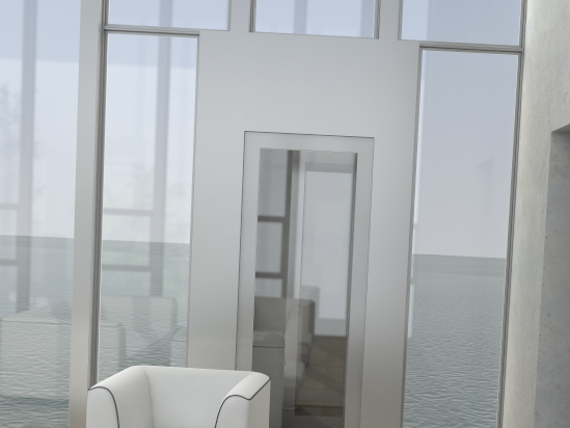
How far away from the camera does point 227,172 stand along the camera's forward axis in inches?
227

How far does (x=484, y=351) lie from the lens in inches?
227

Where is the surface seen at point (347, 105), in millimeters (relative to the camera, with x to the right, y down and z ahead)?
(387, -667, 5733)

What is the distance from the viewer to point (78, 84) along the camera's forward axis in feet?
19.1

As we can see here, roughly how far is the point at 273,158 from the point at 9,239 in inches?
68.7

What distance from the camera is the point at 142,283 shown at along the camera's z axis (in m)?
5.91

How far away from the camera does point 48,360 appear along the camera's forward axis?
5941mm

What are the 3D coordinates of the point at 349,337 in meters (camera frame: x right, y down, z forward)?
(0.40, 0.77, 5.74)

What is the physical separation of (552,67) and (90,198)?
9.41 feet

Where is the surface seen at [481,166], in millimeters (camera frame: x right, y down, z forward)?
(1242, -300, 5791)

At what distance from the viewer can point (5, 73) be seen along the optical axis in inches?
235

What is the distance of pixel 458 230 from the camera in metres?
5.79

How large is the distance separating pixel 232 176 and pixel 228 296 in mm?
747

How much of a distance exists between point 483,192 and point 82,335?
8.76ft

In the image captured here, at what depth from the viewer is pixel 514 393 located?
17.7ft

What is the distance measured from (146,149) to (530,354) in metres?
2.68

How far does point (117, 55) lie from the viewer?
594cm

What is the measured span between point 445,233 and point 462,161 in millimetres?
464
